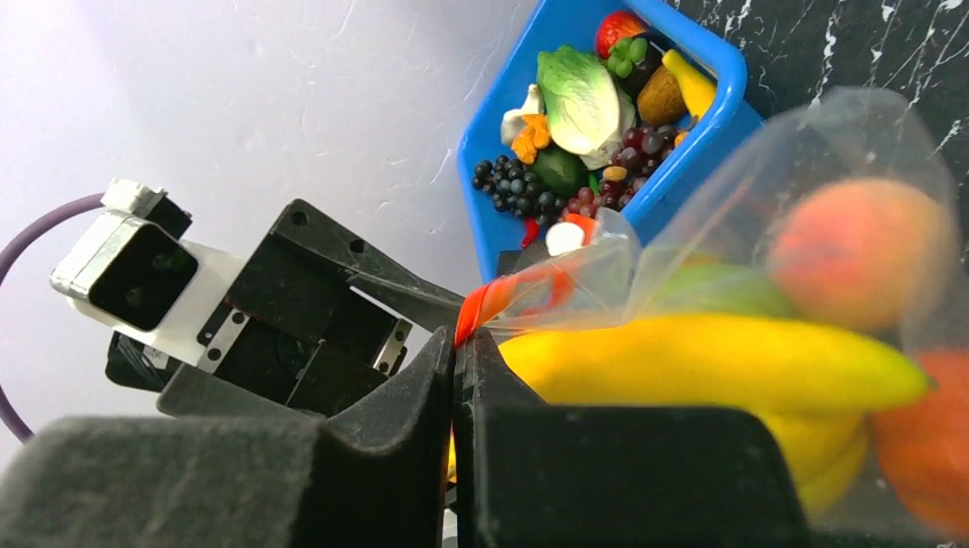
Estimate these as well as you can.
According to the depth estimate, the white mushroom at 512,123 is 66.0cm from the camera.
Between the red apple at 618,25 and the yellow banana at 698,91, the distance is 17.8cm.
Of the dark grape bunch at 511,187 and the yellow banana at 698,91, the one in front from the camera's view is the yellow banana.
